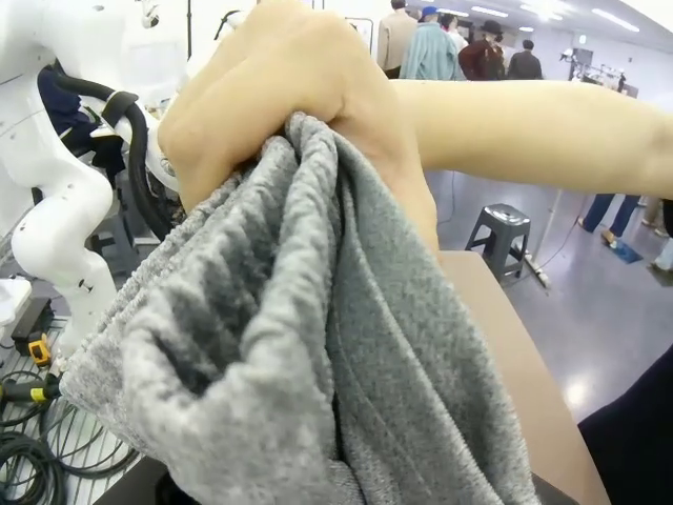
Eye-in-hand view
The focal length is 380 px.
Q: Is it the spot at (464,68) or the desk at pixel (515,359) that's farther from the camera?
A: spot at (464,68)
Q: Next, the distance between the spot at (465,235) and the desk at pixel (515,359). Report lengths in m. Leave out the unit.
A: 2.24
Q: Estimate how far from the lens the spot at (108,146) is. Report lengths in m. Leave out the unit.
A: 2.38
